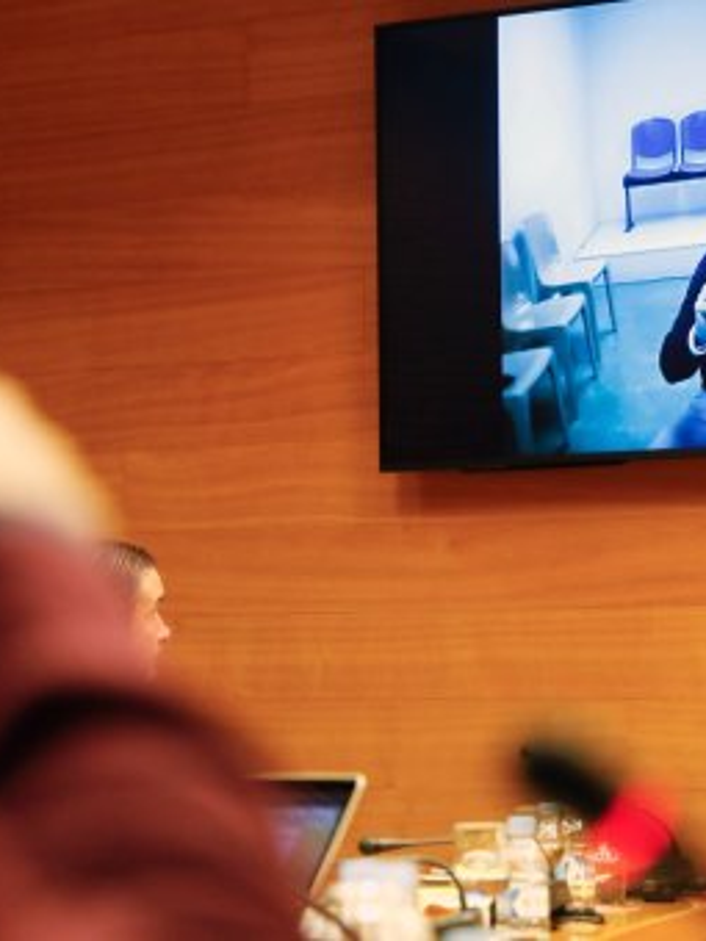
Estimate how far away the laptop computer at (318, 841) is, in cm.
356.6
